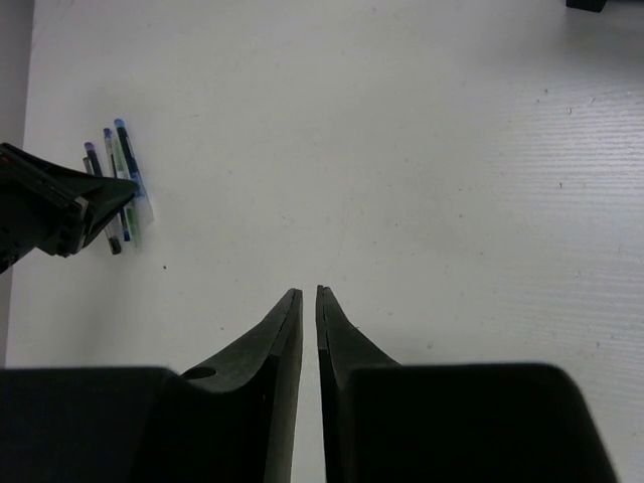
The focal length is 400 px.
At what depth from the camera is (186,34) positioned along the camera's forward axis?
0.418m

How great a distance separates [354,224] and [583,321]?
0.521ft

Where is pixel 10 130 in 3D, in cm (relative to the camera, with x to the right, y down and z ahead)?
(-51.7, -18.8, 64.9)

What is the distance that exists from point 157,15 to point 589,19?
42.6 cm

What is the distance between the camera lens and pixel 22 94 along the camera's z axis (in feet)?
2.169

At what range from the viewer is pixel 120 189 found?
16.02 inches

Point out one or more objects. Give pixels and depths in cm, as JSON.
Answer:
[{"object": "pens", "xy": [123, 157], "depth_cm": 46.1}]

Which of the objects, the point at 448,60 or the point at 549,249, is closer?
the point at 549,249

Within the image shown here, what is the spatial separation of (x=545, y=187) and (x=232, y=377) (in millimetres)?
232

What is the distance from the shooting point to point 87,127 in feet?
1.681

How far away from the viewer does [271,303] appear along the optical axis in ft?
1.122

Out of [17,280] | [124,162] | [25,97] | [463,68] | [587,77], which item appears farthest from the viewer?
[25,97]

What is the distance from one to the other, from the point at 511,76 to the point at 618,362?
0.180 m

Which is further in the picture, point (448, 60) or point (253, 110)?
point (253, 110)

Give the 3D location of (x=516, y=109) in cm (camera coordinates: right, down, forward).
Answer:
(12.1, -8.5, 24.8)

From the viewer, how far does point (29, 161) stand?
34.9 cm

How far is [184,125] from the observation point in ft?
1.351

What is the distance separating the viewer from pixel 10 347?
23.65 inches
